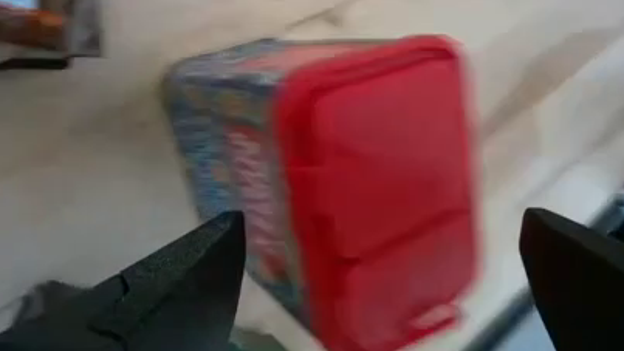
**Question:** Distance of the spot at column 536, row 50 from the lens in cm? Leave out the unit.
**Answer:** 24.0

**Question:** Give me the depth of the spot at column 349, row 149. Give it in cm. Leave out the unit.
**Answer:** 9.5

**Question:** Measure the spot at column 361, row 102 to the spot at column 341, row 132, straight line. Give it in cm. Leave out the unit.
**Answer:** 0.7

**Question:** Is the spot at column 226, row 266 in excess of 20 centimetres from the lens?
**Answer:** no

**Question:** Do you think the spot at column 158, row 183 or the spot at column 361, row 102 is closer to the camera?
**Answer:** spot at column 361, row 102

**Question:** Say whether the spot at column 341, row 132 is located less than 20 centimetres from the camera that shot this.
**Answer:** yes

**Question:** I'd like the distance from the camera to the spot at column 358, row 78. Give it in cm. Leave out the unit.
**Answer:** 9.3

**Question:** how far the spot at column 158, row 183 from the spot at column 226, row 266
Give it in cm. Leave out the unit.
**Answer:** 7.3

